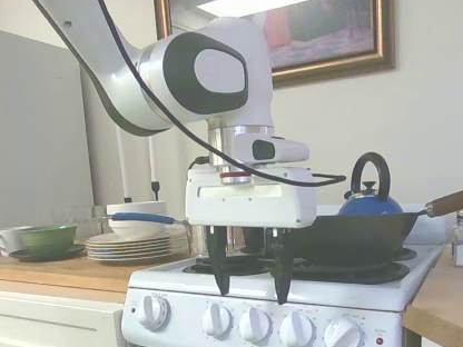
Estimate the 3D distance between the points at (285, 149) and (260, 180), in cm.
5.6
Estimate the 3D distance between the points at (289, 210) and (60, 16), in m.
0.326
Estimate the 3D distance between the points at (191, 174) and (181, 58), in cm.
19.1
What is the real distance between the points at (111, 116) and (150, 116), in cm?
7.0
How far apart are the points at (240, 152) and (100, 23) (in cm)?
21.4
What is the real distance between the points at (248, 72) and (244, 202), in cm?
15.6
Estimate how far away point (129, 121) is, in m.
0.537
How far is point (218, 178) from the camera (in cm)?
58.5
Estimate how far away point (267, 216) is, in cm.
54.5
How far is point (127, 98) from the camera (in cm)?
50.7
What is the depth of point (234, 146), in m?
0.534
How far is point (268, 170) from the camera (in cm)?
52.4
